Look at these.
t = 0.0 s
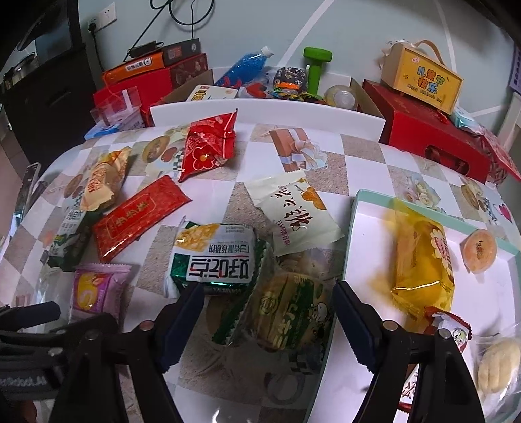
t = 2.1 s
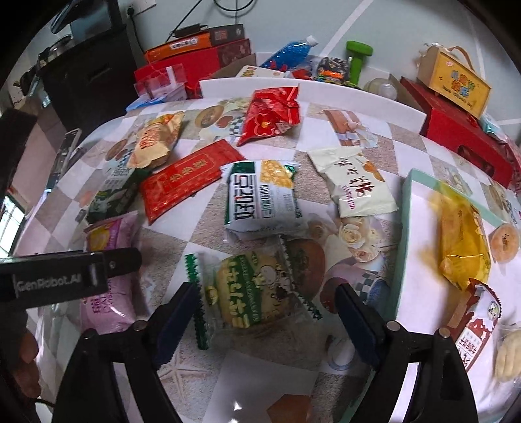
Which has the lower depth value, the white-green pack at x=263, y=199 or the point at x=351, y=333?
The point at x=351, y=333
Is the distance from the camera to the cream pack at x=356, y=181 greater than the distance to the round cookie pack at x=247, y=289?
Yes
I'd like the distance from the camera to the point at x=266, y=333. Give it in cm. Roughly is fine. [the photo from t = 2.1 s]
12 cm
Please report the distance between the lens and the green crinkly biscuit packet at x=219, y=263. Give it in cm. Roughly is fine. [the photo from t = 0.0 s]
14 cm
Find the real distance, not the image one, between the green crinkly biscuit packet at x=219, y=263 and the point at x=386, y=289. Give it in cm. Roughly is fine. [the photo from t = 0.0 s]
14 cm
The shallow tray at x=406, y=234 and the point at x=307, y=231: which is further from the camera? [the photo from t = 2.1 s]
The point at x=307, y=231
